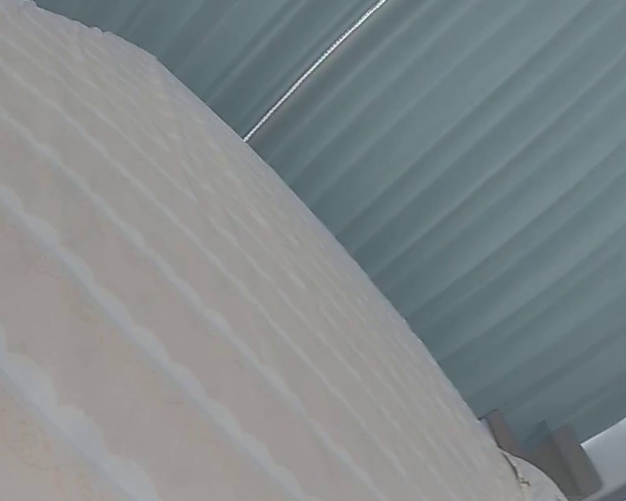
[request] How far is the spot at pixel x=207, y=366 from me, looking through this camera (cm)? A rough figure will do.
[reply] 23 centimetres
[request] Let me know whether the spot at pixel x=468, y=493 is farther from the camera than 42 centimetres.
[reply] yes
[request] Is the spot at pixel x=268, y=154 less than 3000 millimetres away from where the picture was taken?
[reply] yes
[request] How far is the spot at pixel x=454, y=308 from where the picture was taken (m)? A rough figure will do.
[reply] 1.45 metres
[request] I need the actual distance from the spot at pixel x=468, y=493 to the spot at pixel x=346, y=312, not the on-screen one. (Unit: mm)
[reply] 331 millimetres
